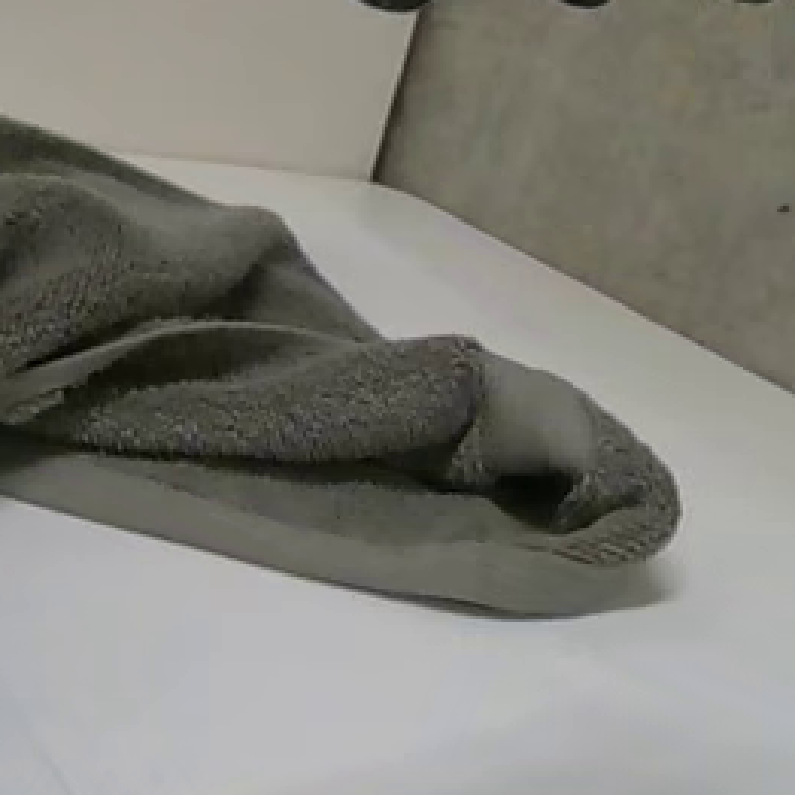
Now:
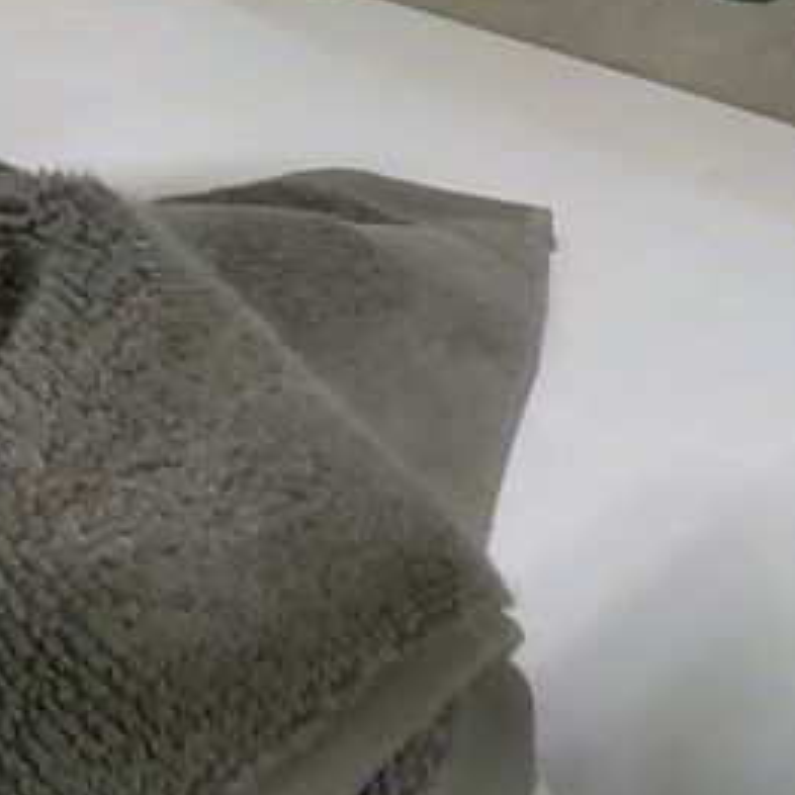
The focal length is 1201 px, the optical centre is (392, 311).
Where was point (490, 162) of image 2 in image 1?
hidden
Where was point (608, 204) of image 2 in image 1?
[764, 547]
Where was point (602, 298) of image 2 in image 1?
[761, 679]
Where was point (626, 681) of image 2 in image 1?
out of view
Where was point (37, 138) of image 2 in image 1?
hidden
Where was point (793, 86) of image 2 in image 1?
out of view
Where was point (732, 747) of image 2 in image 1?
out of view
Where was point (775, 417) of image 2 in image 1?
out of view
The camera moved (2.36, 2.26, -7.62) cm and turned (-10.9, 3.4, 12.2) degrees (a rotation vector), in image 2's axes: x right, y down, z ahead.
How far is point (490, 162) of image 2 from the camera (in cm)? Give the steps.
In image 1: hidden, so can't triangulate
Estimated depth: about 60.0 cm
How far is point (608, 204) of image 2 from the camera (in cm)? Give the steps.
In image 1: (764, 547)
Lens distortion: small
Corrected for the turn = (764, 547) rotated by (10.9, -3.4, -12.2) degrees = (699, 242)
Parallax in x = 699 - 608 = 91 px
Pixels from centre = 699 - 392 = 307 px
Depth = (focal length * move right - pixels from centre * move ahead) / parallax = (1201 * 2.36 - 307 * (-7.62)) / 91 = (2834.36 - (-2339.34)) / 91 = 5173.7 / 91 = 56.9 cm
